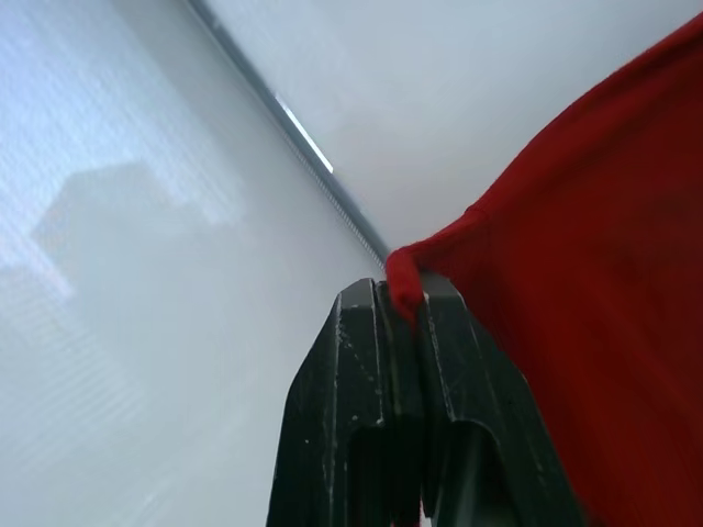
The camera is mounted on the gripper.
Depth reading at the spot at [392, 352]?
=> 6.8 centimetres
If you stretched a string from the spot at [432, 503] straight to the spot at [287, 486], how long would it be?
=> 2.4 centimetres
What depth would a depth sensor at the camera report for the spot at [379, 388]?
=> 6.0 centimetres
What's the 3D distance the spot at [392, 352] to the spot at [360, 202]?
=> 63.6 centimetres
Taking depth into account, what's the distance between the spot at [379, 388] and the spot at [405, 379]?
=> 0.6 centimetres
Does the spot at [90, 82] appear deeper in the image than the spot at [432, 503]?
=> yes
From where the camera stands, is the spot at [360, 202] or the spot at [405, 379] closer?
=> the spot at [405, 379]
